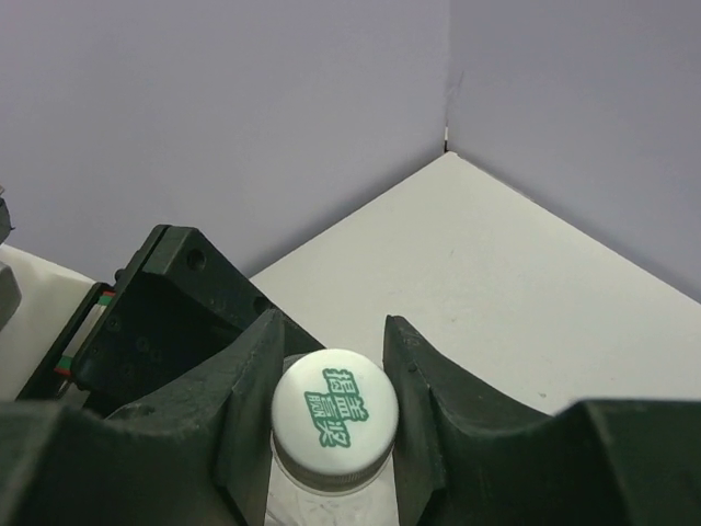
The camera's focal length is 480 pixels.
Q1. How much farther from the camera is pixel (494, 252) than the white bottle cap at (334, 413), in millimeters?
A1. My estimate is 687 mm.

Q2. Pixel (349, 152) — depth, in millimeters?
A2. Around 818 mm.

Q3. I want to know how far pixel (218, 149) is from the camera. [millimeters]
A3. It's roughly 651 mm from the lens.

